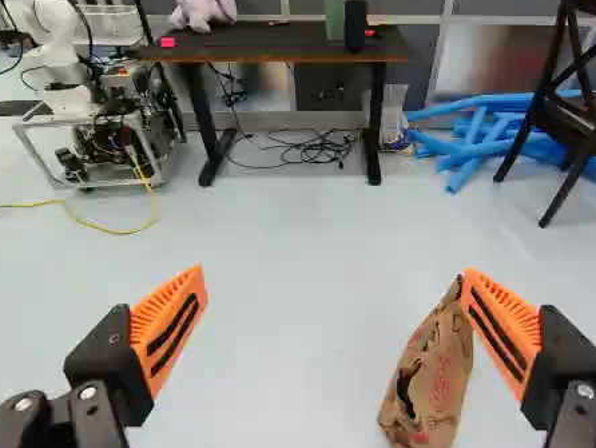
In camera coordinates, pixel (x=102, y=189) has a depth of 181.6 cm.
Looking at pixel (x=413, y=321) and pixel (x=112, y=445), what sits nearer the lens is pixel (x=112, y=445).
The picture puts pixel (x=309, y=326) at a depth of 112.0 cm.
